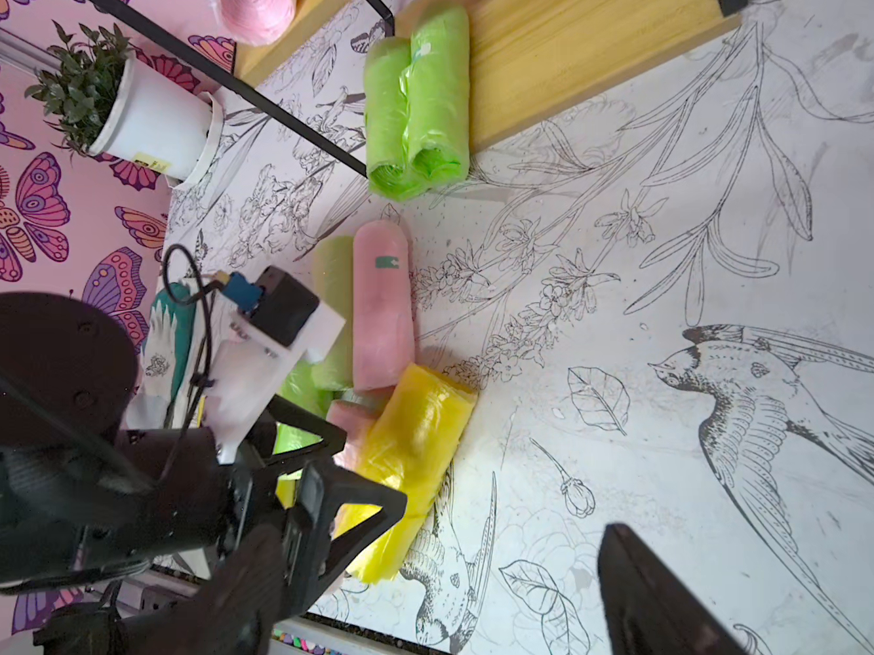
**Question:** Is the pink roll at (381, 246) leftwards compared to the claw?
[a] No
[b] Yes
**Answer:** [b] Yes

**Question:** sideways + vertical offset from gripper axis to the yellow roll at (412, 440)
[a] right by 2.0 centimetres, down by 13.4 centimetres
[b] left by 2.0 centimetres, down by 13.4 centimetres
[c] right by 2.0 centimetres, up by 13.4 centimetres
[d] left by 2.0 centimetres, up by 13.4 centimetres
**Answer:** [b] left by 2.0 centimetres, down by 13.4 centimetres

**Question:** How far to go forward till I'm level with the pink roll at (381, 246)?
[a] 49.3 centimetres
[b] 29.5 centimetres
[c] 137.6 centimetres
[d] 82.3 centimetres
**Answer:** [b] 29.5 centimetres

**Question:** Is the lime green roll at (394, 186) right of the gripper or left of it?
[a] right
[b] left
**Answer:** [b] left

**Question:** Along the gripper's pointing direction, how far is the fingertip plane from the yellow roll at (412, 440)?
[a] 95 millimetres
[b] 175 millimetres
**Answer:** [b] 175 millimetres

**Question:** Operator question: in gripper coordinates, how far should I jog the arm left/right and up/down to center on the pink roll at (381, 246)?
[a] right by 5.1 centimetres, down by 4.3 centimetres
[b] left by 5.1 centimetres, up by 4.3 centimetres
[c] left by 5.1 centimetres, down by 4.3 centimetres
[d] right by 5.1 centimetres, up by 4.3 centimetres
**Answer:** [c] left by 5.1 centimetres, down by 4.3 centimetres

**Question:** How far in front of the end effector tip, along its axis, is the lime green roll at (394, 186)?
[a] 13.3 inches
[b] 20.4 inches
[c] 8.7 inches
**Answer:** [a] 13.3 inches

